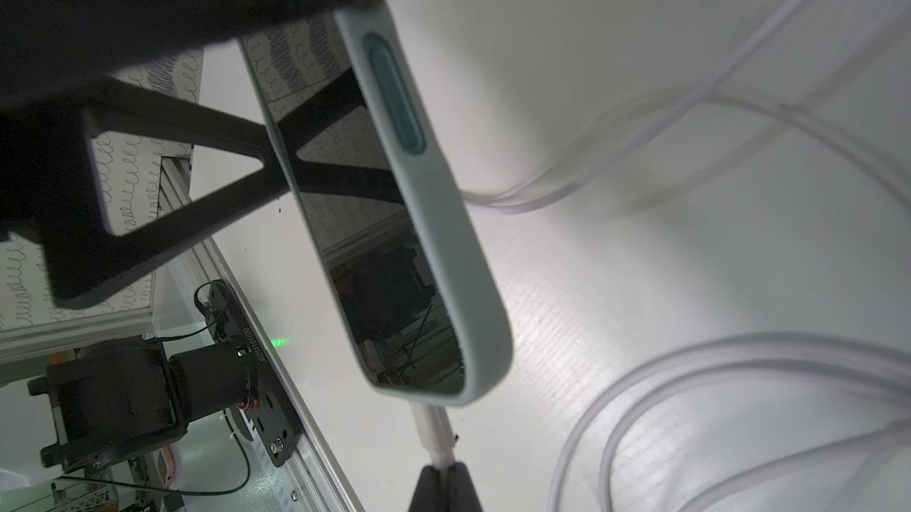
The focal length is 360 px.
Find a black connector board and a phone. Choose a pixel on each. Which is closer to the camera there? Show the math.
Black connector board: at (273, 417), depth ≈ 35.3 cm
Phone: at (390, 149), depth ≈ 6.3 cm
Comparison: 6.3 < 35.3
Closer to the camera: phone
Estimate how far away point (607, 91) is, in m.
0.144
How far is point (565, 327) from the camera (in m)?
0.167
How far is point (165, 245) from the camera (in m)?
0.108
